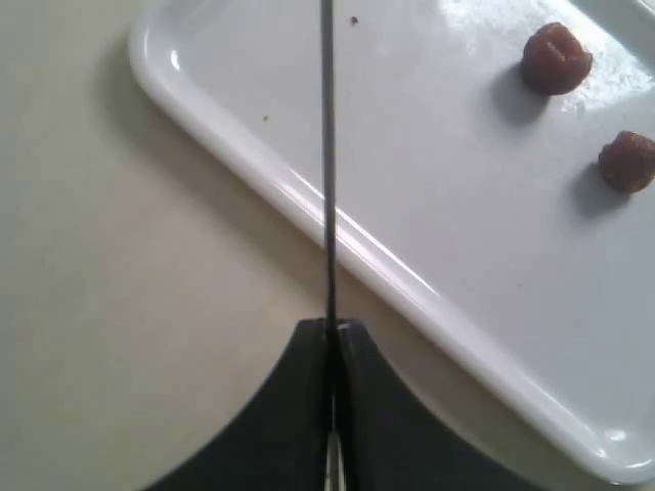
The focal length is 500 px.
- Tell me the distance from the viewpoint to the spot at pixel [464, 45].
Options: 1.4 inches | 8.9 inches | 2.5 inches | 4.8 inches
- 8.9 inches
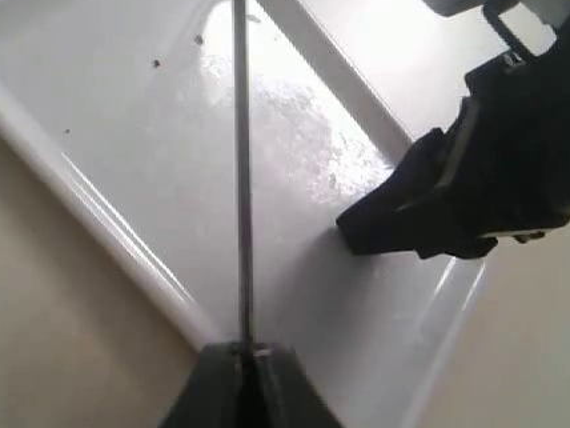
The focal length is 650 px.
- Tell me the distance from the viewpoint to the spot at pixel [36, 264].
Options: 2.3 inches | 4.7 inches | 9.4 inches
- 9.4 inches
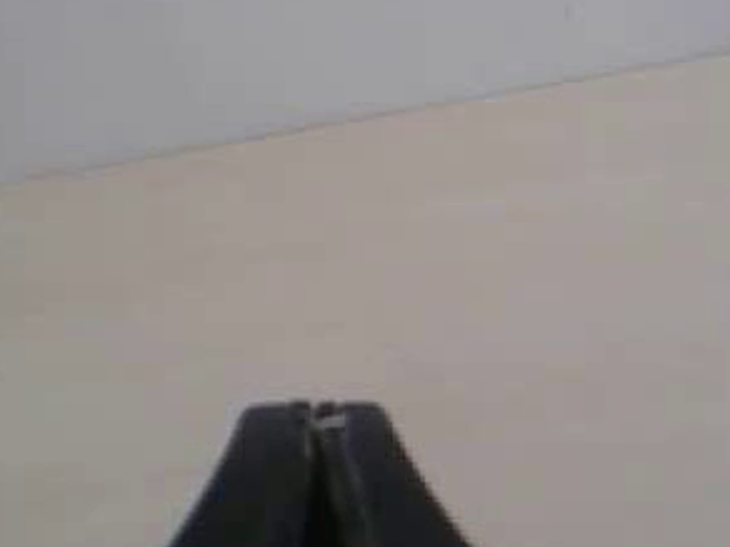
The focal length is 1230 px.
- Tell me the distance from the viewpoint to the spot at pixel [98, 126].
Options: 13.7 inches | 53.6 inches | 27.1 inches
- 27.1 inches
